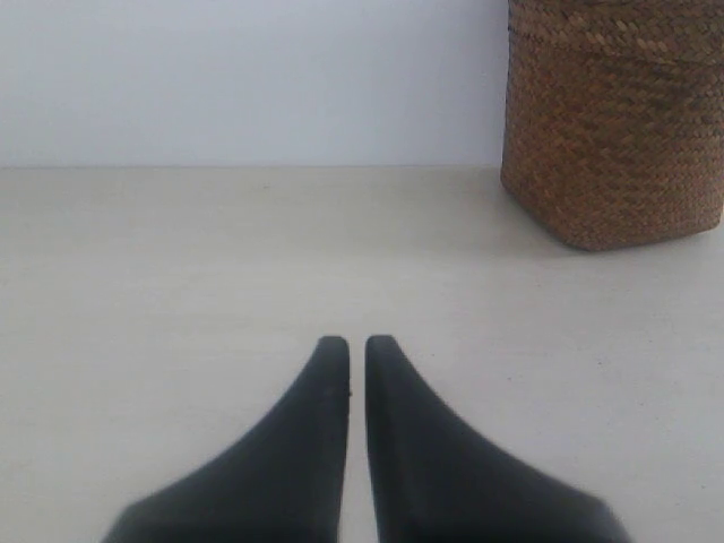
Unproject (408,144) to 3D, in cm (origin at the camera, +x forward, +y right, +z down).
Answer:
(68.5, 6.1, -12.6)

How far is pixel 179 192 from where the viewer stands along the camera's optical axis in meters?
0.630

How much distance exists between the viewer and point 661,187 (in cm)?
47.6

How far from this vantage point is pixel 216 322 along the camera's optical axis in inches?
16.97

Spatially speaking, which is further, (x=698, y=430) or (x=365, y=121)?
(x=365, y=121)

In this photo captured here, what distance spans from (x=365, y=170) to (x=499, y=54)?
20.0 cm

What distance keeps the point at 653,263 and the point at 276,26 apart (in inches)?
17.58

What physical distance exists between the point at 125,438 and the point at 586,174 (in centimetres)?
40.7

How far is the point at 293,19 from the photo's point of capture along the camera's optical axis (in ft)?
1.980

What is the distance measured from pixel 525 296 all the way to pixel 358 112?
0.316m

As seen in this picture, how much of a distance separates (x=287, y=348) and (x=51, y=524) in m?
0.172

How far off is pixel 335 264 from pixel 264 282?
67mm

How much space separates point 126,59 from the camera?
623mm

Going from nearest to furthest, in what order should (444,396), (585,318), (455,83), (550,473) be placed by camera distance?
(550,473)
(444,396)
(585,318)
(455,83)

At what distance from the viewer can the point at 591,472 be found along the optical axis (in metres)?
0.317

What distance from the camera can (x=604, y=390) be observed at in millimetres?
371

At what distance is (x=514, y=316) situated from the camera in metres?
0.438

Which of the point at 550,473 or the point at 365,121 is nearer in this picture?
the point at 550,473

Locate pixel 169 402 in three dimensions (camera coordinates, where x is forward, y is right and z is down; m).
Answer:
(0.362, -0.123, 0.101)

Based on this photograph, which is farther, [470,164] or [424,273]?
[470,164]

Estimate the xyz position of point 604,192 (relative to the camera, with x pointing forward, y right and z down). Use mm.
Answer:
(483, 211, -46)

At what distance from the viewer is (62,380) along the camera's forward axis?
0.378 m

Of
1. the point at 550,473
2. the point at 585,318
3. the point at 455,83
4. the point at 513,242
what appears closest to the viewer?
the point at 550,473
